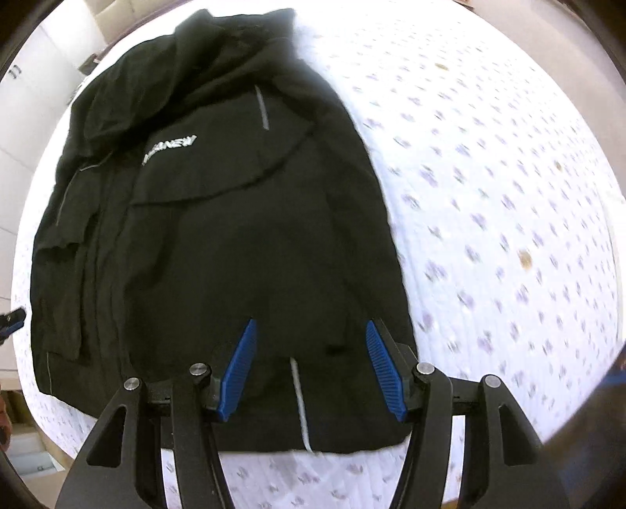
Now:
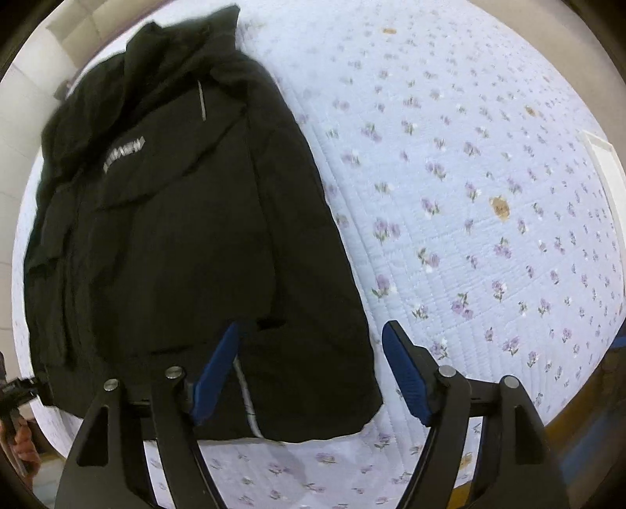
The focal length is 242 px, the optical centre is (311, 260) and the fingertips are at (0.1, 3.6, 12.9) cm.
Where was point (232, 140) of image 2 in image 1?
[301, 160]
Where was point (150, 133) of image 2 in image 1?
[202, 131]
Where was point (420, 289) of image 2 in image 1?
[457, 326]
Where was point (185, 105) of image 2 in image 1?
[244, 109]
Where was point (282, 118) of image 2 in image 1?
[355, 148]
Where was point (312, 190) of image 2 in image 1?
[383, 226]
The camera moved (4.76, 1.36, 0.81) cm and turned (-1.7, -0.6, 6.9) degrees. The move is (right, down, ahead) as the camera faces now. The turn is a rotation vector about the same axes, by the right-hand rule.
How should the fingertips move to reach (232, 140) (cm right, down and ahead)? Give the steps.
Match in image 1: (301, 160)
Lens distortion: too large to triangulate
Depth ≈ 17.0 cm
Right of the camera ≈ -6.3 cm
Down from the camera ≈ -9.6 cm
Offset = (right, down, depth) - fingertips = (-6.3, -9.6, 17.0) - (0.1, 3.6, 12.9) = (-6.4, -13.2, 4.1) cm
Between the fingers? no
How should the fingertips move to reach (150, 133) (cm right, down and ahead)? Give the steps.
Match in image 1: (202, 131)
Lens distortion: too large to triangulate
Depth ≈ 17.1 cm
Right of the camera ≈ -15.5 cm
Down from the camera ≈ -12.3 cm
Offset = (right, down, depth) - fingertips = (-15.5, -12.3, 17.1) - (0.1, 3.6, 12.9) = (-15.6, -15.9, 4.2) cm
Between the fingers? no
